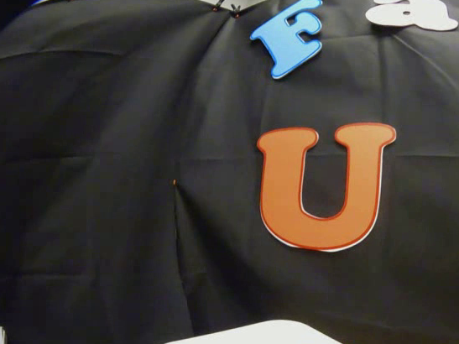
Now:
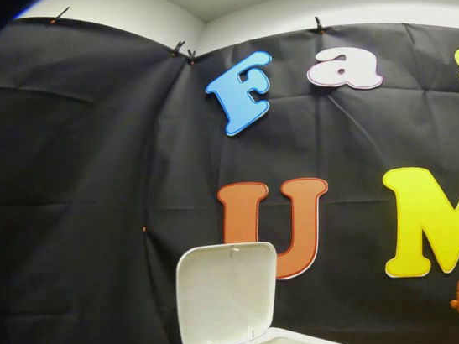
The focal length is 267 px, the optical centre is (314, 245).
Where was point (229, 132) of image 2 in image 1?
[275, 74]
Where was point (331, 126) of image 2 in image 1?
[399, 65]
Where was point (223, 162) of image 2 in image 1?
[267, 107]
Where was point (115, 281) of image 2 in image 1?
[134, 241]
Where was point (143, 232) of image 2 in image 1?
[173, 186]
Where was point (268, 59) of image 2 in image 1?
[318, 3]
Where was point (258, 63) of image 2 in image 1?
[308, 7]
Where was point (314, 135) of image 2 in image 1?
[378, 75]
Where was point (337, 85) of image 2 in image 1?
[403, 25]
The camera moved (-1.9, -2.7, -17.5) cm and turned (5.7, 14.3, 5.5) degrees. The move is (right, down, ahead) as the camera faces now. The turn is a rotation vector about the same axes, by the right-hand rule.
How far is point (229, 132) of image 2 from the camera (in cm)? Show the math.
Same point in image 1: (275, 74)
Lens distortion: too large to triangulate
Estimated depth ≈ 73.6 cm
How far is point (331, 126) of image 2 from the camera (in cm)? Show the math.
Same point in image 1: (399, 65)
Lens distortion: too large to triangulate
Estimated depth ≈ 66.9 cm
